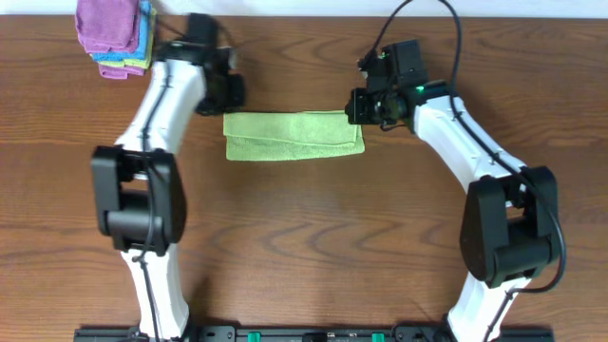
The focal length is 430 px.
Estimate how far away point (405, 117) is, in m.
0.656
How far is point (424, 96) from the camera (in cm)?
62.9
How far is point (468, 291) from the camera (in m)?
0.606
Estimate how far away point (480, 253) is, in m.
0.498
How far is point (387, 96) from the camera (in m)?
0.760
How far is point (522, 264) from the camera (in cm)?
49.3
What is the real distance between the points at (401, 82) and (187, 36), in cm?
35.2
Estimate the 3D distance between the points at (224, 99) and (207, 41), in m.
0.118
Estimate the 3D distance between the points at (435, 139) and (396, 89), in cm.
16.4
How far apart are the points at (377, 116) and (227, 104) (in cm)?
27.8
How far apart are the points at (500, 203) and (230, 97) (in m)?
0.518
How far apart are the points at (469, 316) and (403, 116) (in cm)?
30.7
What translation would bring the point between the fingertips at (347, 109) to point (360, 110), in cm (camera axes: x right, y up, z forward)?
1.4, -1.6, -10.4
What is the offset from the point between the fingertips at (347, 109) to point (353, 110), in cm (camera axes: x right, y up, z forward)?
0.2, -1.7, -10.5
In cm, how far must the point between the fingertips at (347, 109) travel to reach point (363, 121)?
10.7
